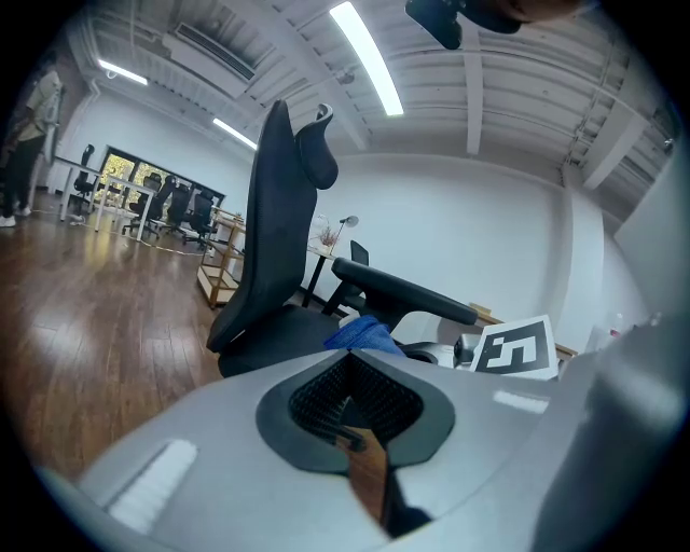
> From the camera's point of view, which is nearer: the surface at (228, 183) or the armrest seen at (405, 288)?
Going with the armrest seen at (405, 288).
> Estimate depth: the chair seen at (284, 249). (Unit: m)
0.46 m.
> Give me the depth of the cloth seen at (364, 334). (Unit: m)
Estimated at 0.16 m.
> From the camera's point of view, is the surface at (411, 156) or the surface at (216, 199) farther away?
The surface at (216, 199), by depth.
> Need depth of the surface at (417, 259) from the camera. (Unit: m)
About 1.89 m from the camera.
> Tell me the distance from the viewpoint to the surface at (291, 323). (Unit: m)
Maybe 0.55 m.
